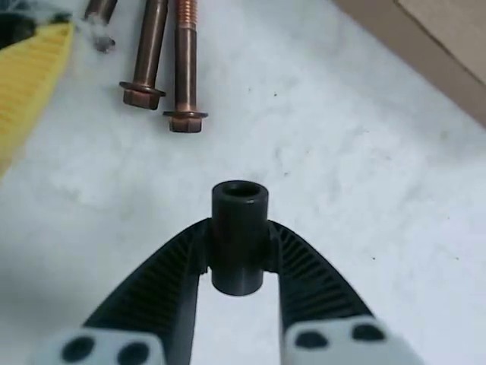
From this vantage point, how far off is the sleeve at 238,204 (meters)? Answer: About 0.111 meters from the camera.
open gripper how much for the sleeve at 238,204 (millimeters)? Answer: Close to 22 millimeters.
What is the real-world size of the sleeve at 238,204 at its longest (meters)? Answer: close to 0.042 meters
